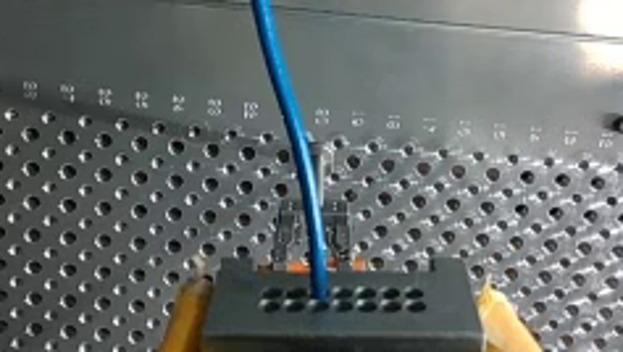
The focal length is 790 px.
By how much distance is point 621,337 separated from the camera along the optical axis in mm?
475

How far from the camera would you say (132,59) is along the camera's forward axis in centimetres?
43.3

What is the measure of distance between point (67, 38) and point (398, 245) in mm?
217

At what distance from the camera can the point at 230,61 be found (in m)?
0.433

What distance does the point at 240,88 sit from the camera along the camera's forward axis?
0.436 metres

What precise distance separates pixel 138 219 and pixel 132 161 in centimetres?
3.4

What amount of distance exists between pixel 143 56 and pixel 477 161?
7.62 inches

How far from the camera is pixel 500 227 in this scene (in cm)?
45.9

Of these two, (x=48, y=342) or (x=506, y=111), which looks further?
(x=48, y=342)

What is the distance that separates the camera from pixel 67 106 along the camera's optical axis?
0.440m

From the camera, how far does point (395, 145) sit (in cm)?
44.4

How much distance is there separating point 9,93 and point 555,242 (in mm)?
320

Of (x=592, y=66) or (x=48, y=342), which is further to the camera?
(x=48, y=342)

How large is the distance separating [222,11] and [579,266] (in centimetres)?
25.2

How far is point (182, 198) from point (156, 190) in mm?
15

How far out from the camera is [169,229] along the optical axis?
0.459m

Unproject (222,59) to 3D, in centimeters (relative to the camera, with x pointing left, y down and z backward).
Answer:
(4.8, -6.3, -43.2)

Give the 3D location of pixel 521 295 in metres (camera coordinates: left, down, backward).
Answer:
(-0.126, 0.072, -0.469)

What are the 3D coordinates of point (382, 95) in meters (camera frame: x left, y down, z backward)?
(-0.039, -0.044, -0.436)

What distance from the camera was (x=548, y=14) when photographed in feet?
1.387
